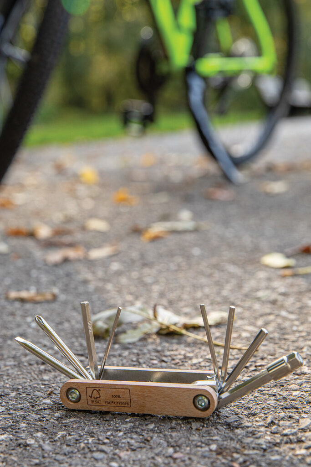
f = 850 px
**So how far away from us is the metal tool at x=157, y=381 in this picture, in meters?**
Maybe 0.501 meters.

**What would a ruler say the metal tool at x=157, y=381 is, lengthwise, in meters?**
About 0.162 meters.

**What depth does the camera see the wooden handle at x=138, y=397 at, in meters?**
0.489 meters or so.

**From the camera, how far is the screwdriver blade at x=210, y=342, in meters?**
It's about 0.490 meters away.

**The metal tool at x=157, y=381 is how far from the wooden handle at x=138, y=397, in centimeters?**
Straight line: 1.8 centimeters.

